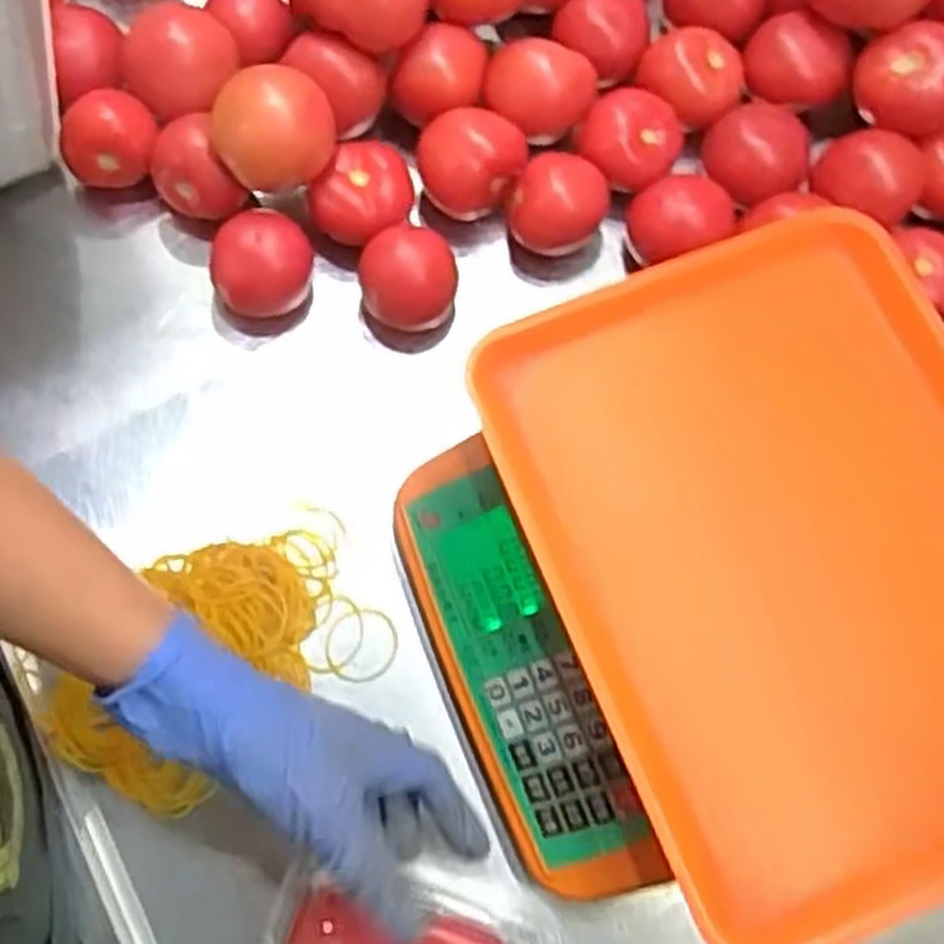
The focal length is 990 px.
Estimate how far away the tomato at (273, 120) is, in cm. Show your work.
Edges: (273, 63), (273, 193)
Physical size ≈ 7.7 cm
Size in the image = 193 - 63 = 130 px
Depth = focal length * physical size / size in the image = 990 * 7.7 / 130 = 58.6 cm
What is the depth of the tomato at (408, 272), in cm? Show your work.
Edges: (408, 224), (408, 334)
Physical size ≈ 6.7 cm
Size in the image = 334 - 224 = 110 px
Depth = focal length * physical size / size in the image = 990 * 6.7 / 110 = 60.3 cm
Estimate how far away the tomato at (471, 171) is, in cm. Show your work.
Edges: (471, 106), (471, 222)
Physical size ≈ 7.3 cm
Size in the image = 222 - 106 = 116 px
Depth = focal length * physical size / size in the image = 990 * 7.3 / 116 = 62.3 cm
